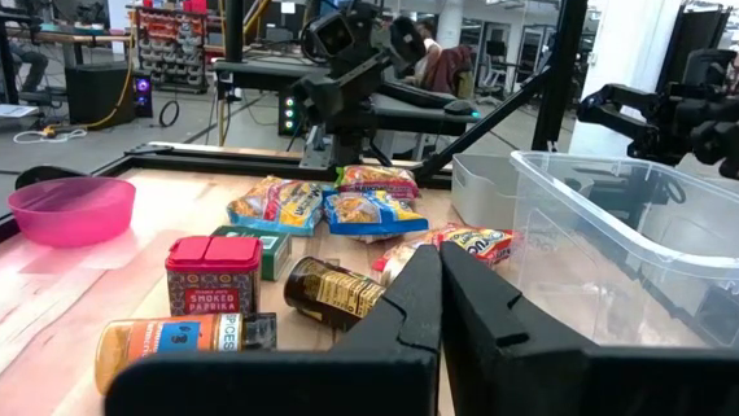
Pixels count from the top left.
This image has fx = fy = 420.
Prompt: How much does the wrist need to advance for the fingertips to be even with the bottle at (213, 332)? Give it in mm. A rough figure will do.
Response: 136

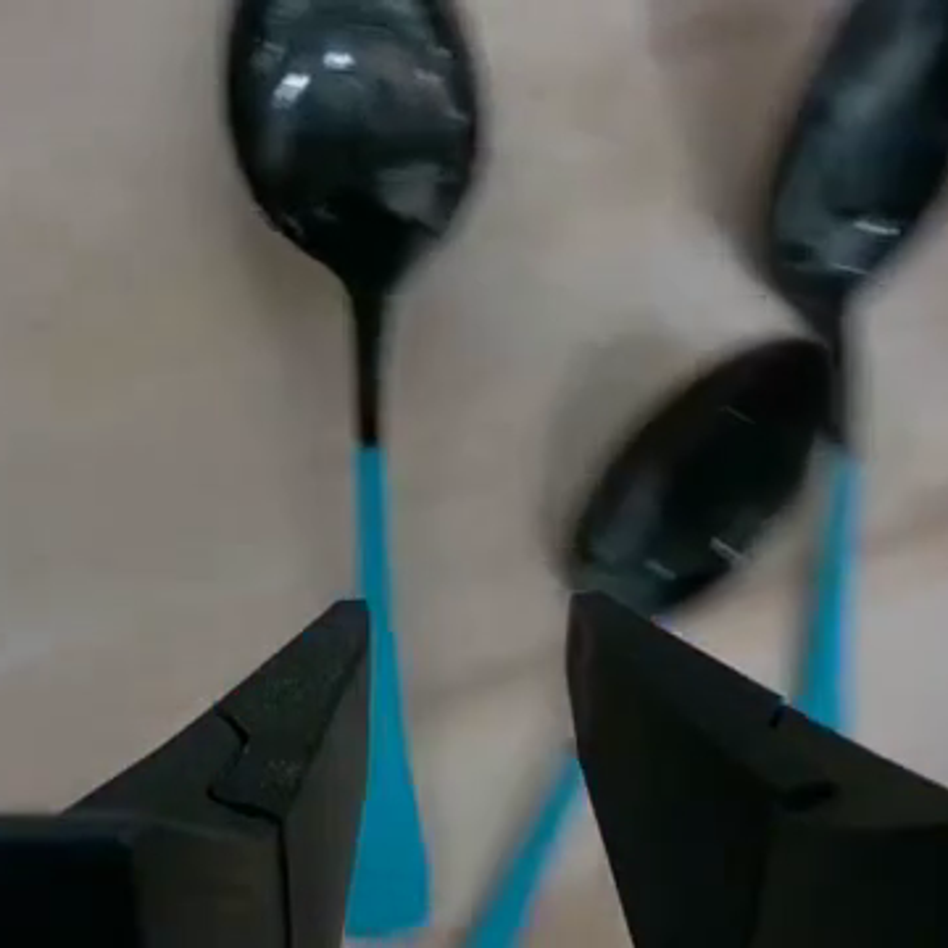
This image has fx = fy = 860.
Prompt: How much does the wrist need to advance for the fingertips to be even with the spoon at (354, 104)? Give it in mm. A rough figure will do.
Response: 44

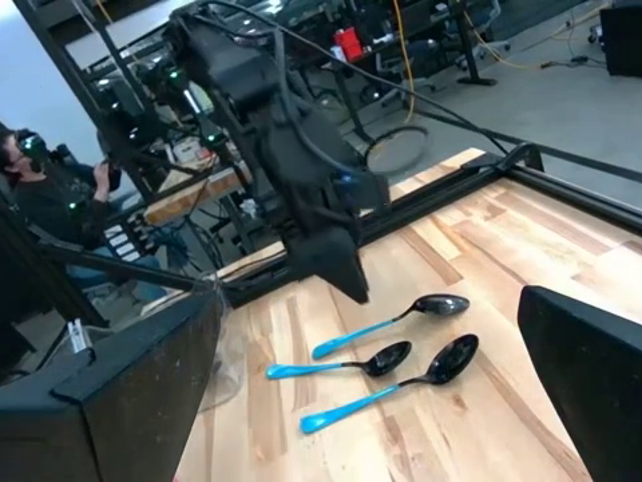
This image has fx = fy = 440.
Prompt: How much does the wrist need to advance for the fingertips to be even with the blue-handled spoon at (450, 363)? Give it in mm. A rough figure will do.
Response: 266

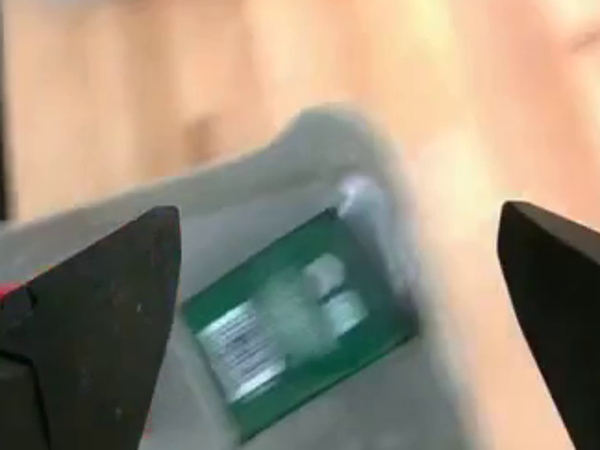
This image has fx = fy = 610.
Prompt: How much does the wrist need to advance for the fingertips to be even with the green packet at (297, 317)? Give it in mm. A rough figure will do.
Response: 95

